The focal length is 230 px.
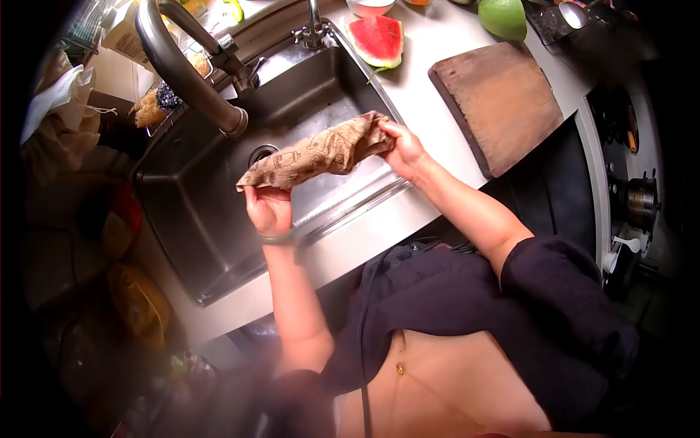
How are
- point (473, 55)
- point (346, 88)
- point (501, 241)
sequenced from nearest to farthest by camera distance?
point (501, 241)
point (473, 55)
point (346, 88)

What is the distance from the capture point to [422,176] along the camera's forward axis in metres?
0.346

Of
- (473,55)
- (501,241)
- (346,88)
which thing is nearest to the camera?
(501,241)

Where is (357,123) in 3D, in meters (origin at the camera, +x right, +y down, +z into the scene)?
(0.000, -0.136, 0.331)

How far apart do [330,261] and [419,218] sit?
20.5 cm

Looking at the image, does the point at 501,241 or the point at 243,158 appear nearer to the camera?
the point at 501,241

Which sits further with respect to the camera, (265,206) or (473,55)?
(473,55)

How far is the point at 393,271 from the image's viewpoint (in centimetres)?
37.9

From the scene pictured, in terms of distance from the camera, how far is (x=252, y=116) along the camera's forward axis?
0.566 m

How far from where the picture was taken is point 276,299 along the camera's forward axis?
0.347 m

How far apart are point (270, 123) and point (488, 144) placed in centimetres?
61.1

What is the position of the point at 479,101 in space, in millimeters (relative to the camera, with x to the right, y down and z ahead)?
(266, -239, 394)

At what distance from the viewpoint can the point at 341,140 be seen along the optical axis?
331 mm

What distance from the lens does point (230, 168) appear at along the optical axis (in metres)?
0.625

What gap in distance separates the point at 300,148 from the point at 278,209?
0.357 ft

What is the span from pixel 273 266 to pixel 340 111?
0.489 meters

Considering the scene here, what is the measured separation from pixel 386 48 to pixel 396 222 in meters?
0.357

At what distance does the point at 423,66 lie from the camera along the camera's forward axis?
409 mm

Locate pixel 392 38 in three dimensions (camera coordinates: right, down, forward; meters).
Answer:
(0.070, -0.344, 0.347)

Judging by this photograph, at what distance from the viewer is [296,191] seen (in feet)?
2.152

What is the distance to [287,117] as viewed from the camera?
0.653 metres

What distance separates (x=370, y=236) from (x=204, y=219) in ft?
1.841

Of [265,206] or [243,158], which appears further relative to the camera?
[243,158]
